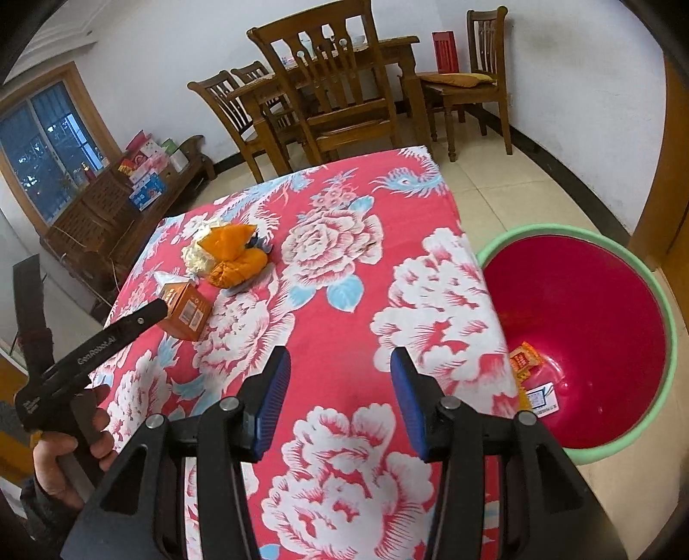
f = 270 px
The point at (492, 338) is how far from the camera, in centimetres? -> around 16.0 centimetres
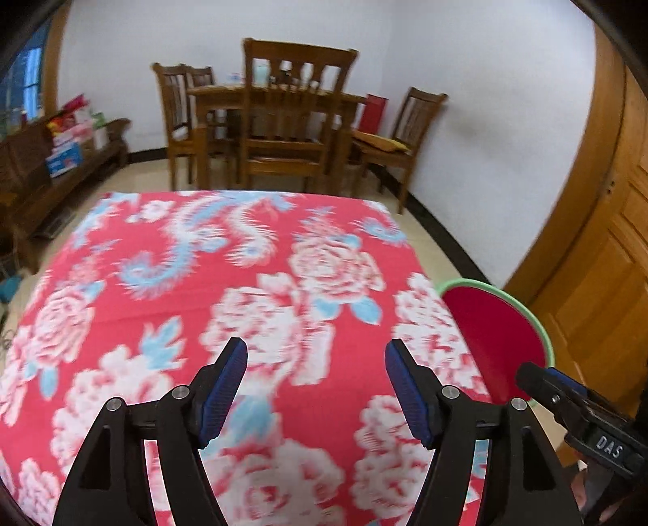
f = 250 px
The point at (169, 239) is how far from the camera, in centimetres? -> around 29.4 centimetres
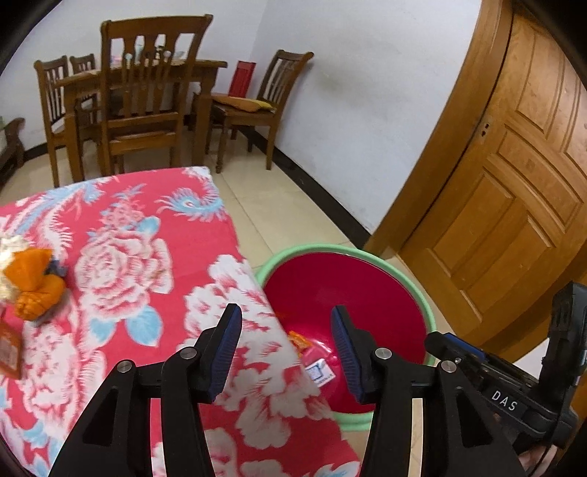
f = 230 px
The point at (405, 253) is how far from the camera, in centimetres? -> around 125.1 centimetres
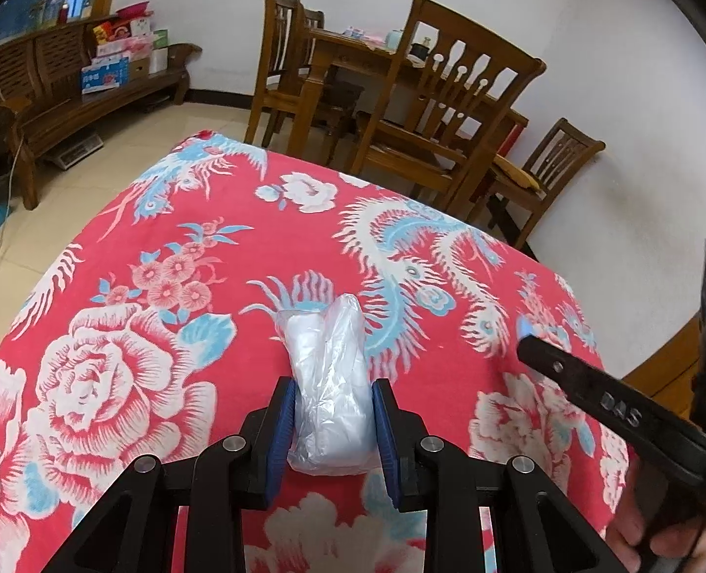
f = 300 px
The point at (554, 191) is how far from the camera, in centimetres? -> around 126.7 centimetres
